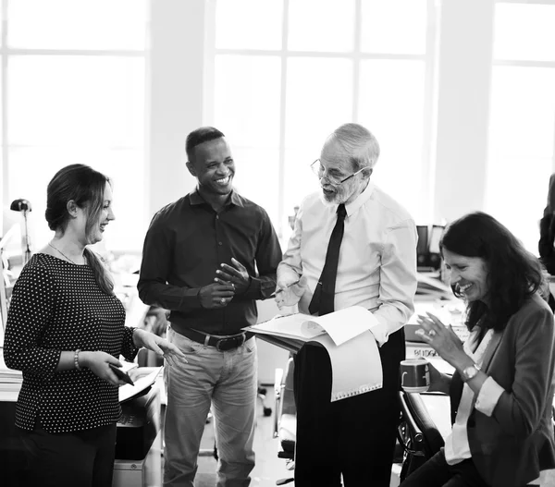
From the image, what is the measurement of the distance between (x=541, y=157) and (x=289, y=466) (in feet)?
11.1

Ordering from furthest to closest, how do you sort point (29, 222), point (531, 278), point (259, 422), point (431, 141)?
point (431, 141), point (259, 422), point (29, 222), point (531, 278)

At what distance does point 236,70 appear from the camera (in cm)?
521

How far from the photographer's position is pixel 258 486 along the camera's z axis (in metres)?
3.41

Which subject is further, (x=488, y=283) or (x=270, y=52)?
(x=270, y=52)

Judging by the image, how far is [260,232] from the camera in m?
2.75

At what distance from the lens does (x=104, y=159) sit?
528 centimetres

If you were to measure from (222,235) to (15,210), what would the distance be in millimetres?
1028

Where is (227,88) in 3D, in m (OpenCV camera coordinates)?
(-0.38, -1.17, 5.21)

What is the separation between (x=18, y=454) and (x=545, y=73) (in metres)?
4.49

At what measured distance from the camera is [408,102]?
5250mm

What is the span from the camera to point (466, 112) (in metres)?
4.92

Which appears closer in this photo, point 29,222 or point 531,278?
point 531,278

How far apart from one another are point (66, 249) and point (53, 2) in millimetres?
3735

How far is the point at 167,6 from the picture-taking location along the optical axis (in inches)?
190

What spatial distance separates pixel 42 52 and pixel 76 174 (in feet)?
11.5

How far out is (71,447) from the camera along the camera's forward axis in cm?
198

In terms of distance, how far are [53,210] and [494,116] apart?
13.2ft

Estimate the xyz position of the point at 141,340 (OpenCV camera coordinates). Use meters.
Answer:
(-0.43, 0.31, 2.21)

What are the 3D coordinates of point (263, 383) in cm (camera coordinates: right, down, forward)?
(-10, 102, 498)

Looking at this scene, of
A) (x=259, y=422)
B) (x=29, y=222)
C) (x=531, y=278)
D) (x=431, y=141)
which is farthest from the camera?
(x=431, y=141)

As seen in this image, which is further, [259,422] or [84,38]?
[84,38]

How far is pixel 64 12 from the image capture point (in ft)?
16.8
